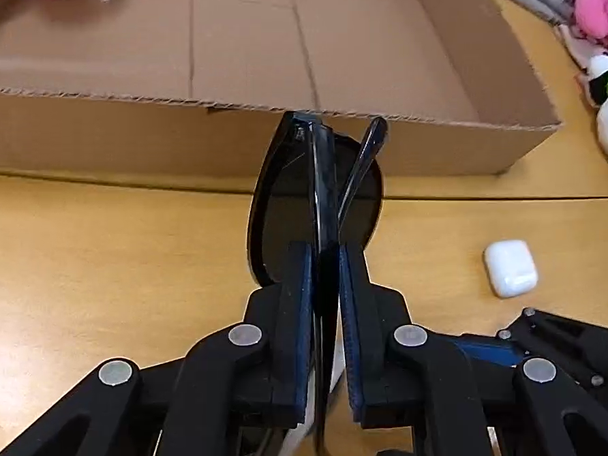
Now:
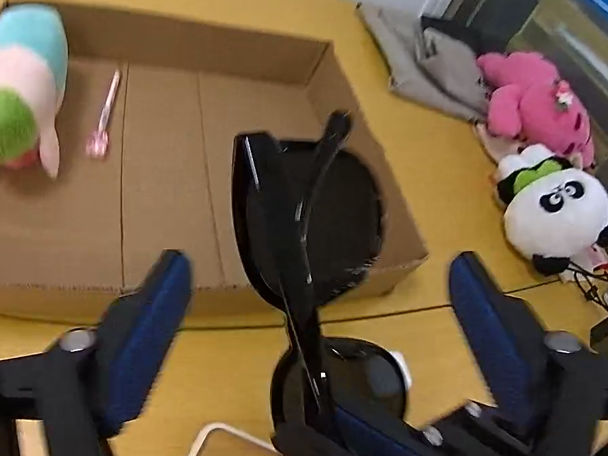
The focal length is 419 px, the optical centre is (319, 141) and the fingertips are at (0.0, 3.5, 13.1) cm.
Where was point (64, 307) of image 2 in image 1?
[106, 153]
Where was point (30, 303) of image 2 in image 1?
[56, 144]
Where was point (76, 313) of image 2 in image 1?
[124, 165]
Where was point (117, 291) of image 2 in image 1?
[190, 102]
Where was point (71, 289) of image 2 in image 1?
[121, 101]
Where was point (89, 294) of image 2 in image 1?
[147, 108]
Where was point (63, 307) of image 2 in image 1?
[104, 155]
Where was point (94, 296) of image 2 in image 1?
[153, 117]
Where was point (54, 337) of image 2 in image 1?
[81, 199]
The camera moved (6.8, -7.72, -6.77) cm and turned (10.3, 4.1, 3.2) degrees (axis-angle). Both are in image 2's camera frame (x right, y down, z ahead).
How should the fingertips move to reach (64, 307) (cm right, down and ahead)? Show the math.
In image 1: (106, 153)
Lens distortion: too large to triangulate
Estimated depth ≈ 24.5 cm
Right of the camera ≈ -18.4 cm
Down from the camera ≈ 11.9 cm
Offset = (right, down, depth) - fingertips = (-18.4, 11.9, 24.5) - (0.0, 3.5, 13.1) = (-18.4, 8.4, 11.4) cm
Would closing now pinch that exact spot? no
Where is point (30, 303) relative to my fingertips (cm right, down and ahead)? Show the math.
In image 1: (56, 144)
Lens distortion: too large to triangulate
Estimated depth ≈ 22.8 cm
Right of the camera ≈ -20.4 cm
Down from the camera ≈ 11.4 cm
Offset = (right, down, depth) - fingertips = (-20.4, 11.4, 22.8) - (0.0, 3.5, 13.1) = (-20.4, 7.9, 9.7) cm
Would closing now pinch that exact spot? no
